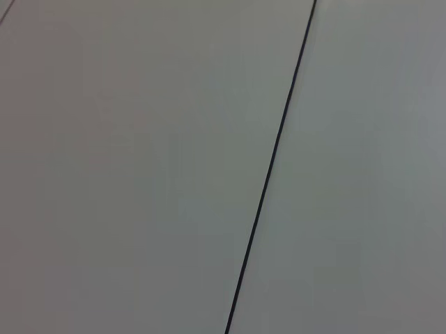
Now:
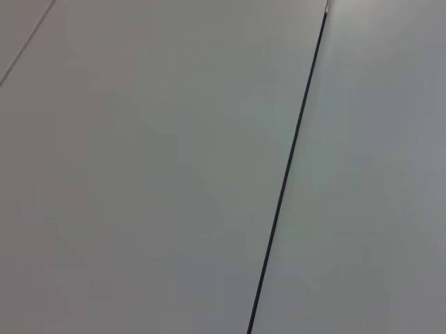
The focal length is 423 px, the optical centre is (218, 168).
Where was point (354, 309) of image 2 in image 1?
[338, 243]
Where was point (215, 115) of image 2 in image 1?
[215, 64]
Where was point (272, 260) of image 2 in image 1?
[266, 201]
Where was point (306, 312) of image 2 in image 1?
[296, 246]
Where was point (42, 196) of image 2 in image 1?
[51, 137]
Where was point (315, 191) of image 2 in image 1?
[307, 138]
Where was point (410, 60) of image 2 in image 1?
[400, 15]
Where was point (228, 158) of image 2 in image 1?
[227, 105]
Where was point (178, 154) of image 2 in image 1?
[180, 101]
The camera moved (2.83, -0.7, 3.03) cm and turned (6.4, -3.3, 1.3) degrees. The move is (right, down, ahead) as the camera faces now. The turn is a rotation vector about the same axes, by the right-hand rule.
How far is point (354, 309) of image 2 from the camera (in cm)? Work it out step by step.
In image 1: (338, 243)
Lens distortion: small
Corrected for the turn = (338, 243) rotated by (-6.4, 3.3, -1.3) degrees = (371, 292)
Shift in x = 371 - 354 = 17 px
Pixels from centre = 371 - 218 = 153 px
Depth = (focal length * move right - pixels from centre * move ahead) / shift = (423 * 2.83 - 153 * 3.03) / 17 = (1197.09 - 463.59) / 17 = 733.5 / 17 = 43.1 cm
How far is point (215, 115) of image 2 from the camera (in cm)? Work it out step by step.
In image 1: (215, 64)
Lens distortion: small
Corrected for the turn = (215, 64) rotated by (-6.4, 3.3, -1.3) degrees = (237, 113)
Shift in x = 237 - 215 = 22 px
Pixels from centre = 237 - 218 = 19 px
Depth = (focal length * move right - pixels from centre * move ahead) / shift = (423 * 2.83 - 19 * 3.03) / 22 = (1197.09 - 57.57) / 22 = 1139.52 / 22 = 51.8 cm
